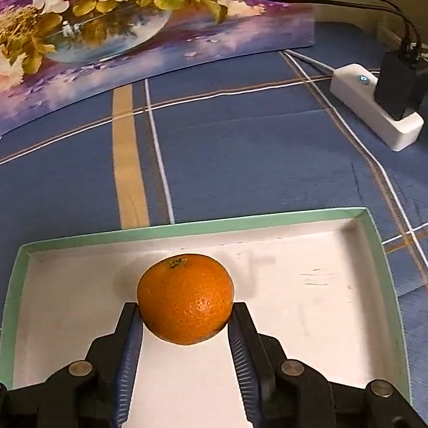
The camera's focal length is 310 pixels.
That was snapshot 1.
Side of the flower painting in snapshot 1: left.
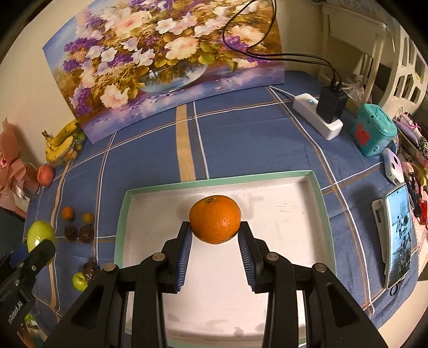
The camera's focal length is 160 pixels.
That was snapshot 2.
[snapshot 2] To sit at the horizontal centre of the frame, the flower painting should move right.
